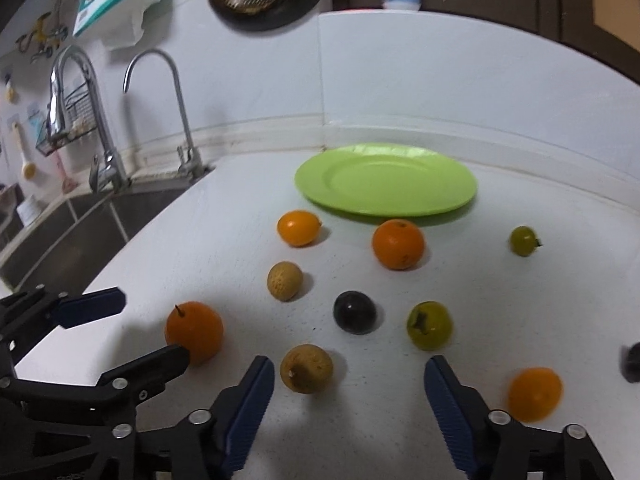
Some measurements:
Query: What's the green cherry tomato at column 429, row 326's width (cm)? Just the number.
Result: 2.7
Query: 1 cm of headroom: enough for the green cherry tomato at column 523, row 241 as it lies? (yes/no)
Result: No.
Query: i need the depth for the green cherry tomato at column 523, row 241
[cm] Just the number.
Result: 22.3
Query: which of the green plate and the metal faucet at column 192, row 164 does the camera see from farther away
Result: metal faucet
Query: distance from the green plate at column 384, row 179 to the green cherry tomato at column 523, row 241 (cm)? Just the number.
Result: 18.5
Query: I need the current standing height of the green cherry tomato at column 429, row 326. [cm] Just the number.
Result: 2.5
